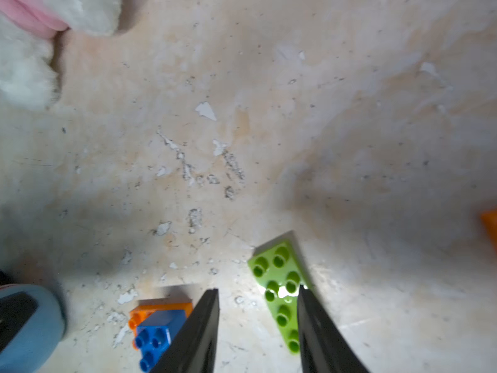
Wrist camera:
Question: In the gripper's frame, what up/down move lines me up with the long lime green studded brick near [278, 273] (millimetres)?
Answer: The gripper should go 23 millimetres down.

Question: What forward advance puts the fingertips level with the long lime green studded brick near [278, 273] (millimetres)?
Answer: About 35 millimetres.

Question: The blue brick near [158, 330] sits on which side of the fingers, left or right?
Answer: My answer: left.

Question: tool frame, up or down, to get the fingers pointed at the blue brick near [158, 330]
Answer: Go down.

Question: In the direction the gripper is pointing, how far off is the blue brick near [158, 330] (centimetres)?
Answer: It's 2.4 centimetres.

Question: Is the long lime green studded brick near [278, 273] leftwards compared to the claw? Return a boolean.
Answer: False

